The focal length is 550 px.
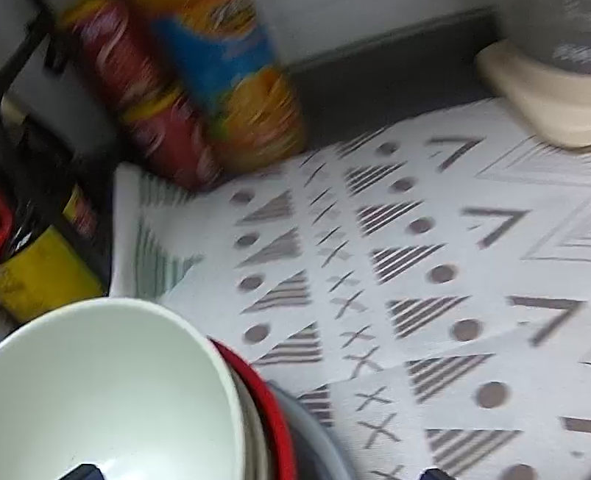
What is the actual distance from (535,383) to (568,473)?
52 millimetres

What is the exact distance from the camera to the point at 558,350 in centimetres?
26.5

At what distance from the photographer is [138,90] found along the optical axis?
0.426 metres

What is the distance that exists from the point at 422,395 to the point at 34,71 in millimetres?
388

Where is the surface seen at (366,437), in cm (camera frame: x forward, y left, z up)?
(26.6, -3.7, -9.9)

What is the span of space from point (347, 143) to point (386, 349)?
201 millimetres

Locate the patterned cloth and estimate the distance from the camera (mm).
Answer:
(575,313), 277 mm

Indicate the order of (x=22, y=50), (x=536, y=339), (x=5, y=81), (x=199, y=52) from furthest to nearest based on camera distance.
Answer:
1. (x=199, y=52)
2. (x=22, y=50)
3. (x=5, y=81)
4. (x=536, y=339)

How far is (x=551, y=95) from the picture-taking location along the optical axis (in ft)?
1.226

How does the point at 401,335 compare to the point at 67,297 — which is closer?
the point at 401,335

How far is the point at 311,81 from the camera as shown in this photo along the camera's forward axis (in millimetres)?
491

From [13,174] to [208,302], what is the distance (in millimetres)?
159

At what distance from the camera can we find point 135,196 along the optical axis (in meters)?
0.409

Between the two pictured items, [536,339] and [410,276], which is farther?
[410,276]

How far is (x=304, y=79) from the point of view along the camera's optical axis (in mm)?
491

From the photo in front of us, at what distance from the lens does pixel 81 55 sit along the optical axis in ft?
1.321

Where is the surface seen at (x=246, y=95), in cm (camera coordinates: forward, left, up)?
(41.9, 3.7, 11.4)

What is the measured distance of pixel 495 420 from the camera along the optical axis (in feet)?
0.822
